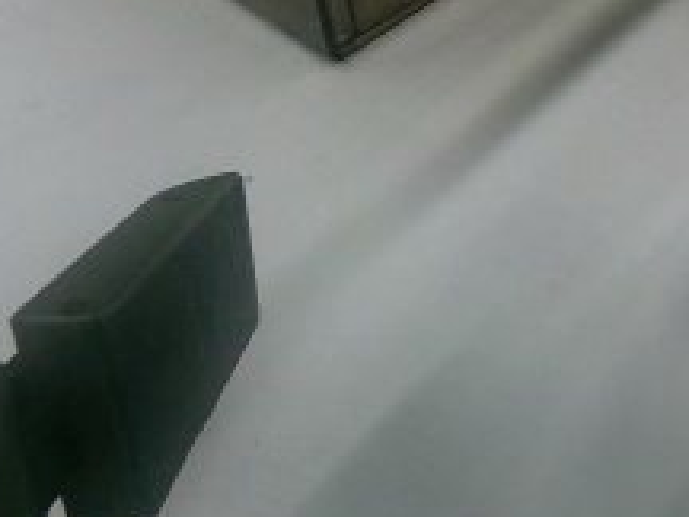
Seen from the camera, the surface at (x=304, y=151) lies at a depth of 16.6 centimetres.
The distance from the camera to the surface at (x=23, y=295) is 15.4 centimetres.
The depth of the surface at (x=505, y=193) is 14.8 centimetres.
